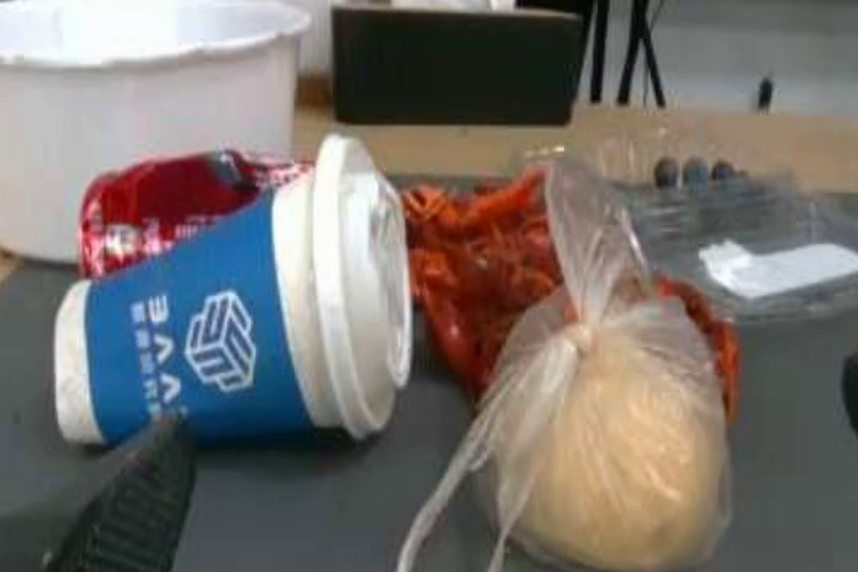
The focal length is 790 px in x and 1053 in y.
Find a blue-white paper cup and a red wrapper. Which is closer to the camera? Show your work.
Blue-white paper cup: pixel (269, 328), depth ≈ 27.6 cm
Red wrapper: pixel (145, 208), depth ≈ 35.8 cm
Comparison: 27.6 < 35.8
Closer: blue-white paper cup
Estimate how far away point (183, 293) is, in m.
0.285
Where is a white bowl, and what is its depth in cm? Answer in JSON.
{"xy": [65, 90], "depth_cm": 38.4}
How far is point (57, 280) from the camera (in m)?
0.423
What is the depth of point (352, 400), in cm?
28.4
